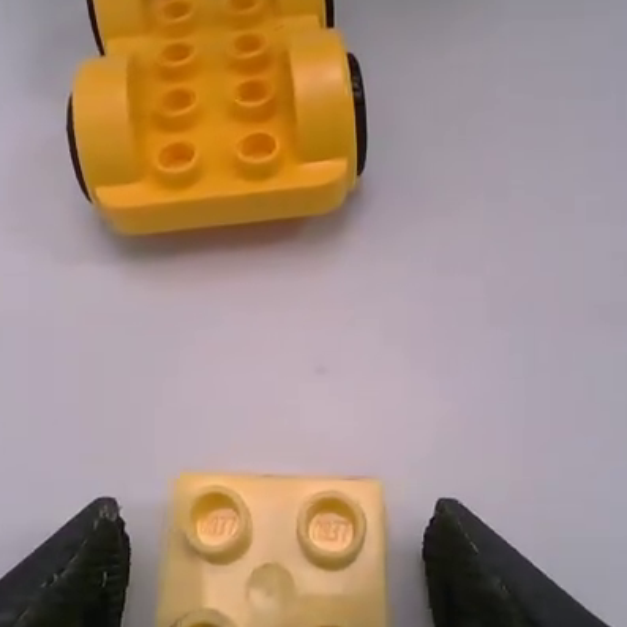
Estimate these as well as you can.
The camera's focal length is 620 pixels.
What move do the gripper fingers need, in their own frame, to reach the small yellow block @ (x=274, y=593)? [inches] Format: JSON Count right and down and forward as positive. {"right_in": 0.0, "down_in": 0.0, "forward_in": -0.4}
